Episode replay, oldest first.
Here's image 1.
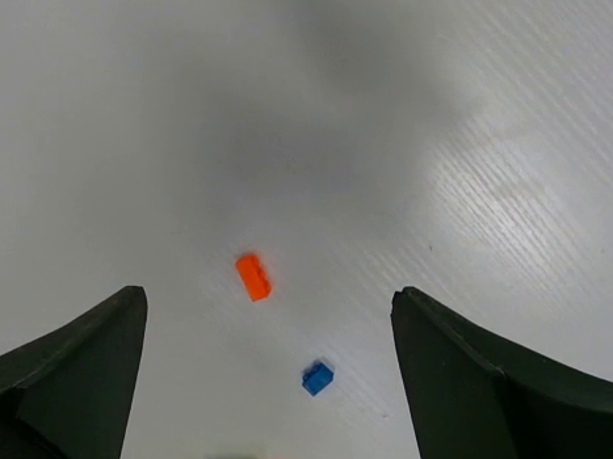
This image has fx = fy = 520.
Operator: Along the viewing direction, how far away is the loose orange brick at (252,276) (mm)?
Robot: 281 mm.
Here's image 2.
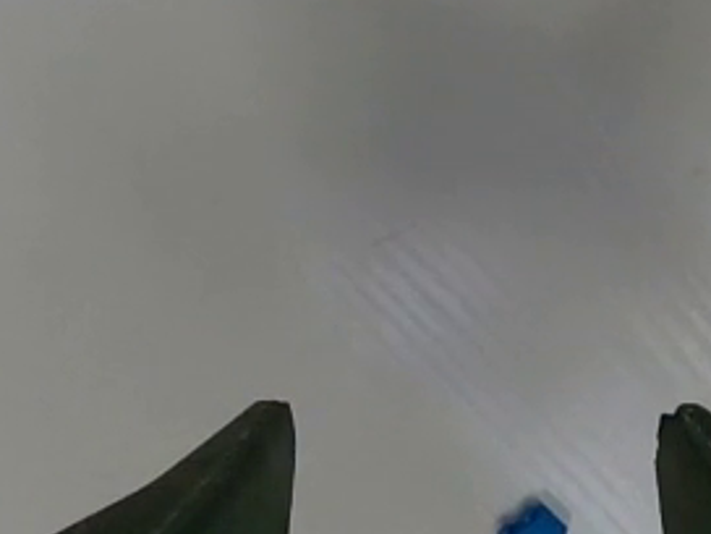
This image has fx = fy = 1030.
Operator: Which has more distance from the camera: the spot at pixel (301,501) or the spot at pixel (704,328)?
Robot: The spot at pixel (301,501).
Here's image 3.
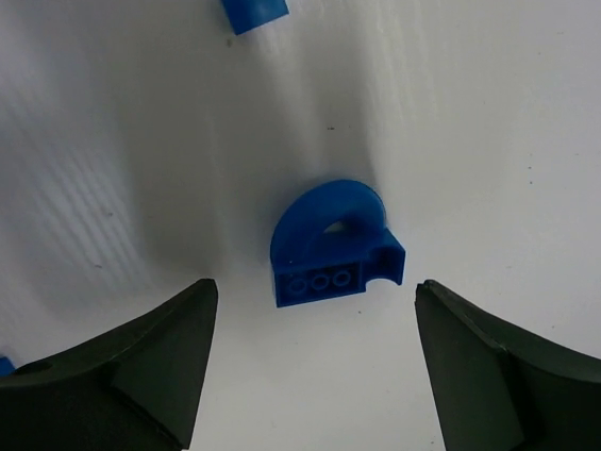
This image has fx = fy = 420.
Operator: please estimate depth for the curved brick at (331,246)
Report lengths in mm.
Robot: 148 mm.
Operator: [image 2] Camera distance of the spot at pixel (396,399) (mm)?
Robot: 262 mm.
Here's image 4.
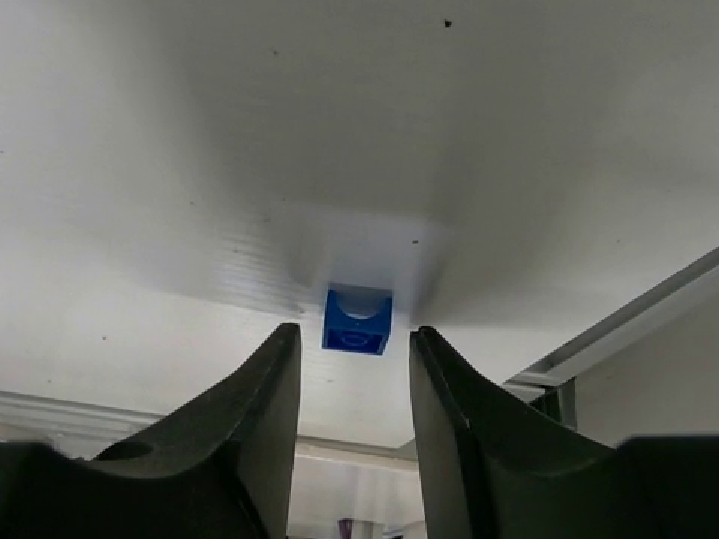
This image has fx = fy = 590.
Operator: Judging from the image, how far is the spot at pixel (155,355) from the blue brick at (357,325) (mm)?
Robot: 93 mm.
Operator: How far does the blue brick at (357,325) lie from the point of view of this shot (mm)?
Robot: 138 mm.
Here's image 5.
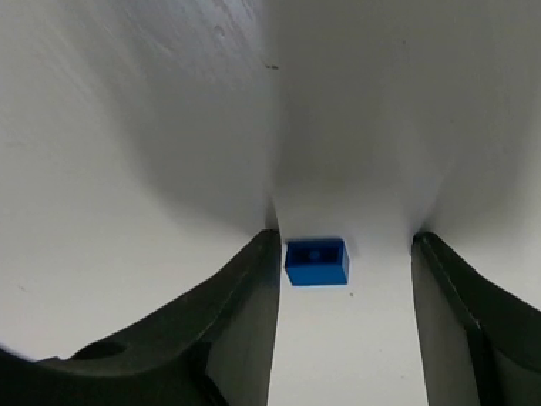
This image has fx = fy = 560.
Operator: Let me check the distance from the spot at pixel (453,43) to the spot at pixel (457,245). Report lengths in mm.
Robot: 64 mm.
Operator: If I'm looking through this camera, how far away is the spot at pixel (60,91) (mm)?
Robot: 122 mm.
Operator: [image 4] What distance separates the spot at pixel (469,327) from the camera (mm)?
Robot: 152 mm.
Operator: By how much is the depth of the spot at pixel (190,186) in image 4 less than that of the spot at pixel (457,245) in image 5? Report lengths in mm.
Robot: 37 mm.
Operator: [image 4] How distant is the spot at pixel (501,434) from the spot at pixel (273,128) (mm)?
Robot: 55 mm.
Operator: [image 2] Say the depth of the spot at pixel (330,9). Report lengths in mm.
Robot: 234 mm.
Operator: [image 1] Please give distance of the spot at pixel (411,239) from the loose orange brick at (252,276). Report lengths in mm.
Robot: 86 mm.
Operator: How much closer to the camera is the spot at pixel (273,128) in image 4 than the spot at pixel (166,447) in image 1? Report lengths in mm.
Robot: 239 mm.
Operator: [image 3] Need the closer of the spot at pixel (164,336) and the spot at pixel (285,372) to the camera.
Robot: The spot at pixel (164,336).
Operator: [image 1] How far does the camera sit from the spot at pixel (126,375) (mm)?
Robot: 128 mm.
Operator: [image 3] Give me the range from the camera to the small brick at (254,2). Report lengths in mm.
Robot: 110 mm.
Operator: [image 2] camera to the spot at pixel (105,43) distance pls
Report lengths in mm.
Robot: 254 mm.
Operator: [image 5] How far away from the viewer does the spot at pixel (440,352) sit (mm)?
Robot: 99 mm.
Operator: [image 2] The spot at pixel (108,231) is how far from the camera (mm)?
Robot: 272 mm.
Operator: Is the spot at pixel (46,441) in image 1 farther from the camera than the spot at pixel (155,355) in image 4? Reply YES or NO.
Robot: NO.
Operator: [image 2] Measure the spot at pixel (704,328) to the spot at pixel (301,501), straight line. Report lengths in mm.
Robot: 118 mm.
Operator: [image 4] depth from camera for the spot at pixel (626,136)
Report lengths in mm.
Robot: 84 mm.
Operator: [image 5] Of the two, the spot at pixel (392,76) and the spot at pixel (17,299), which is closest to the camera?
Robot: The spot at pixel (392,76).
